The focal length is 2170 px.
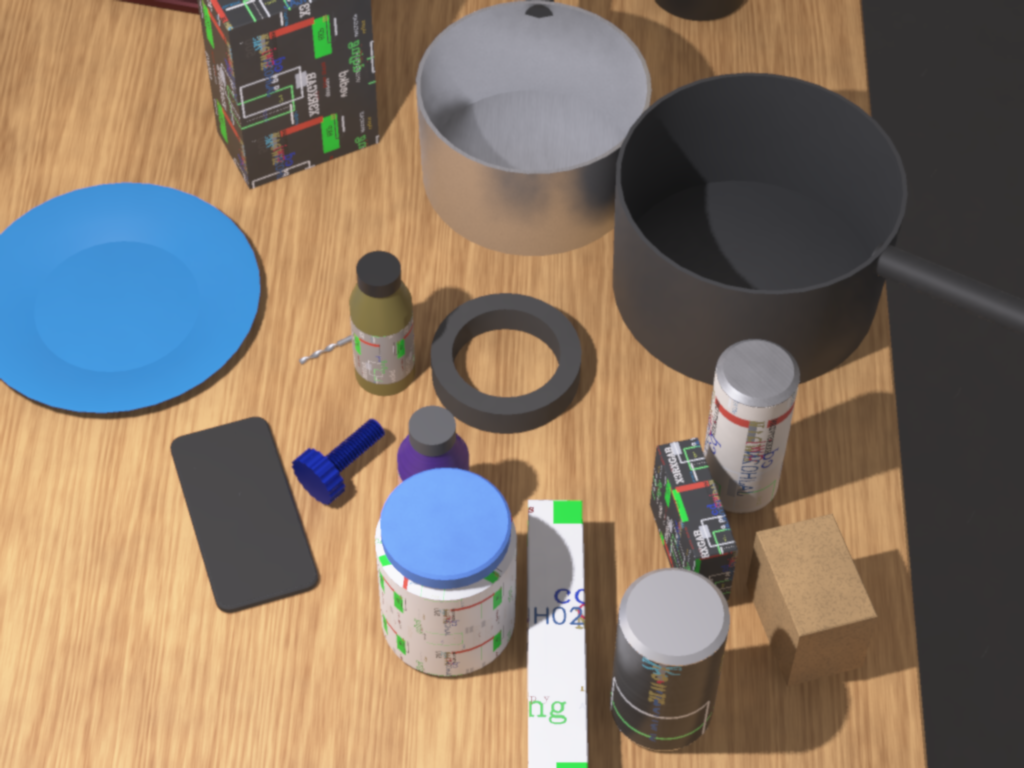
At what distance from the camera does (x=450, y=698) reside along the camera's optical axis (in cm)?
138.4

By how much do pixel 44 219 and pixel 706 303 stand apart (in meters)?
0.497

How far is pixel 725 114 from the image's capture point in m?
1.573

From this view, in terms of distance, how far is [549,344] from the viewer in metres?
1.542

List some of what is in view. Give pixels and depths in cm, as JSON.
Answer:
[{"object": "box", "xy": [692, 514], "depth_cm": 137.9}, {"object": "plate", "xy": [121, 296], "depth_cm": 156.3}]

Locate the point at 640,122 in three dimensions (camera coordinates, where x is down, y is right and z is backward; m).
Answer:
(-0.183, 0.090, -1.518)

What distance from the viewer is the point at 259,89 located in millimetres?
1549

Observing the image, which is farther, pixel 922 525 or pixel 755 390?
pixel 922 525

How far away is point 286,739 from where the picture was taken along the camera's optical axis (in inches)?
53.79

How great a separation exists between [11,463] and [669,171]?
518 mm

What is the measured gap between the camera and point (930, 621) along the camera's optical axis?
237.3 cm

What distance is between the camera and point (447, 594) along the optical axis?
1.306 m

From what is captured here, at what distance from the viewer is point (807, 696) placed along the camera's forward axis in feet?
4.552

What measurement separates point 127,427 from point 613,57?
1.488ft

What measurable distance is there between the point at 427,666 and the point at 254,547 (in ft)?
0.488

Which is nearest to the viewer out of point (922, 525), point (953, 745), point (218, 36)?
point (218, 36)

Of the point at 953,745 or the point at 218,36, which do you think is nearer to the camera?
the point at 218,36

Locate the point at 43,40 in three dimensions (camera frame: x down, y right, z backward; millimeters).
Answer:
(-272, -371, -1715)
